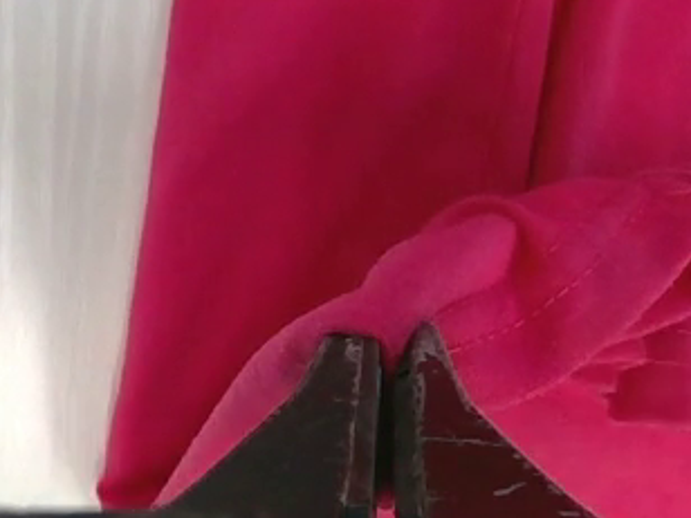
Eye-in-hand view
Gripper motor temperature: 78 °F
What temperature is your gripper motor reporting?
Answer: 78 °F
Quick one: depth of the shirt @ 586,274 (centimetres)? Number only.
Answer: 17.1
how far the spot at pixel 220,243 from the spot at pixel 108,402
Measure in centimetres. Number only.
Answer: 4.8
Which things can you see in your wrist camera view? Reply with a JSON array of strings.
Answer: ["pinkish-red cloth", "dark gripper fingers", "white surface"]
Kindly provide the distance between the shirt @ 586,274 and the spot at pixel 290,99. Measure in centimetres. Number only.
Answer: 8.3
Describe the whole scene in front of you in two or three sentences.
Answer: A bright pinkish-red piece of fabric fills most of the view, with part of it bunched up and a line of stitching showing. Two dark, scuffed gripper fingers reach in from the bottom, at a raised fold of the cloth. A pale whitish surface is visible along the left side.
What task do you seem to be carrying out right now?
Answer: Gripping or folding cloth
